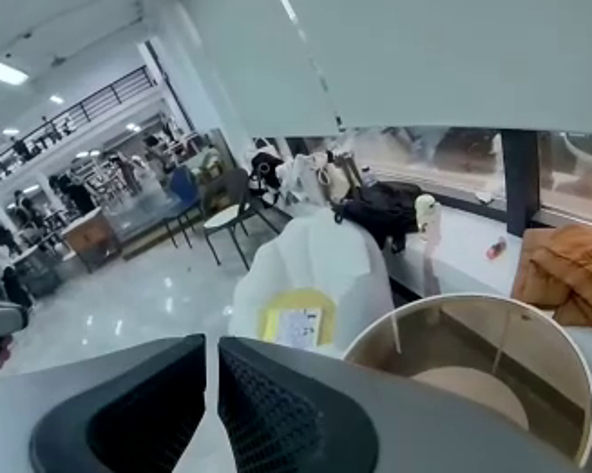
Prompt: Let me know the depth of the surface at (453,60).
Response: Close to 70.8 cm.

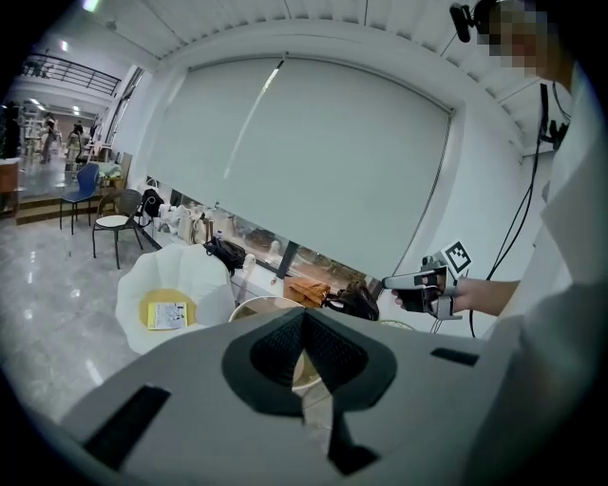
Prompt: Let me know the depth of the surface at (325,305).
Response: Close to 118.3 cm.

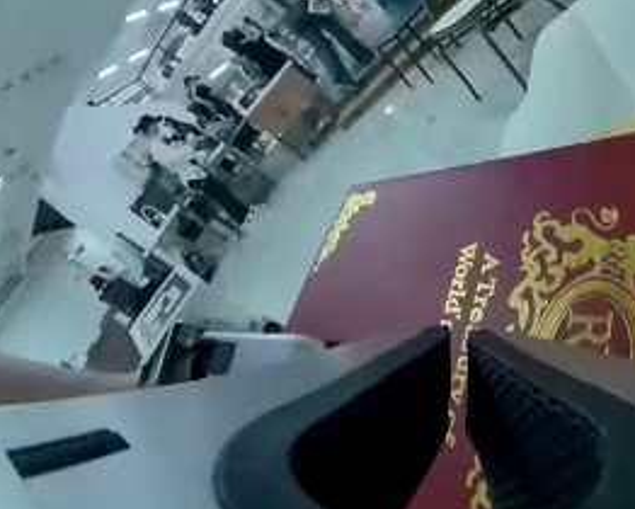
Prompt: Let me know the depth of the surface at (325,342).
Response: Close to 18.8 cm.

